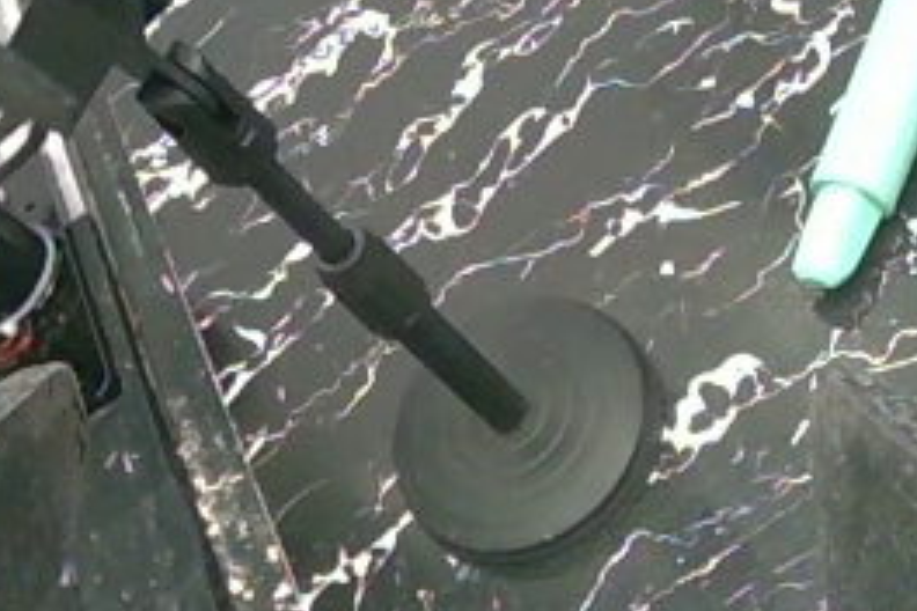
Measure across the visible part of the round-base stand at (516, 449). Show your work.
True size ~ 10.7 cm
Edge pixels: (439, 543), (619, 327)
Size in the image = sqrt((619 - 439)**2 + (543 - 327)**2) = 281 px
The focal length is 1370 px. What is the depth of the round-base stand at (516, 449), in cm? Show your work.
Distance from the camera = focal length * true size / size in the image = 1370 * 10.7 / 281 = 52.2 cm
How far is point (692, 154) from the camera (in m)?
0.570
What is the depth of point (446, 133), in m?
0.641
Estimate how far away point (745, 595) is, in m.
0.464
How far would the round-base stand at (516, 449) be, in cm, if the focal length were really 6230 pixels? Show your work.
Distance from the camera = focal length * true size / size in the image = 6230 * 10.7 / 281 = 237.2 cm
